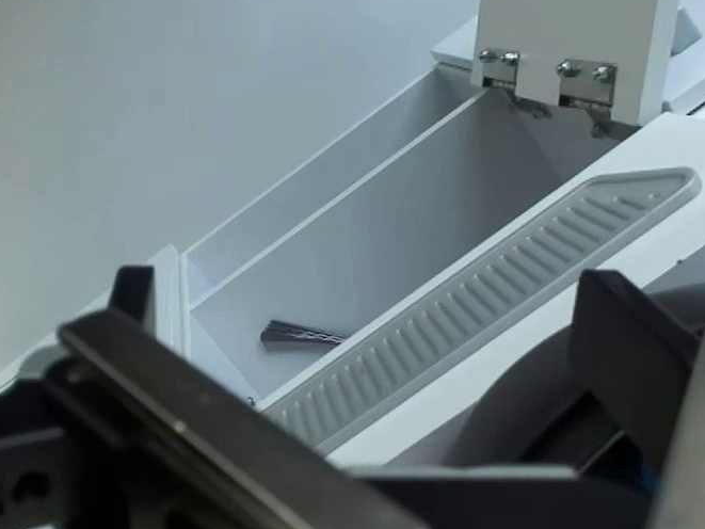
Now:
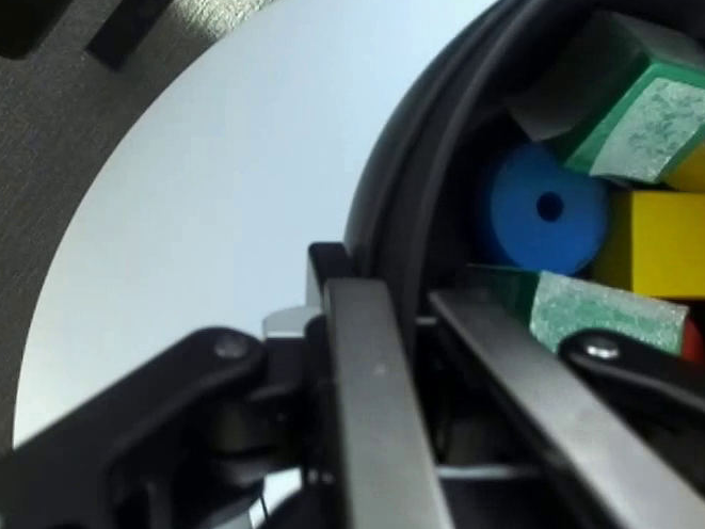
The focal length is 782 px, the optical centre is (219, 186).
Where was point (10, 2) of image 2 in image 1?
out of view
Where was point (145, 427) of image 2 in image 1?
on the gripper
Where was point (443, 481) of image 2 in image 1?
on the gripper
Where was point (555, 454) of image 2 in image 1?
on the gripper
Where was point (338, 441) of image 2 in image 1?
on the gripper
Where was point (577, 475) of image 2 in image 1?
on the gripper
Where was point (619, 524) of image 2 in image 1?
on the gripper
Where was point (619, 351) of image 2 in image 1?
on the gripper
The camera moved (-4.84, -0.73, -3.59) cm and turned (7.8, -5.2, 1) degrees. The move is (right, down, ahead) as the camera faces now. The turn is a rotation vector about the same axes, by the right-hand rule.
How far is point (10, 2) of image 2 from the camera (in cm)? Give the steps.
Match in image 1: out of view, so can't triangulate
Depth ≈ 57.3 cm
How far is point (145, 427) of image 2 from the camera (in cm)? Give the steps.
Match in image 1: it moves with the camera, so can't triangulate
Depth ≈ 9.7 cm
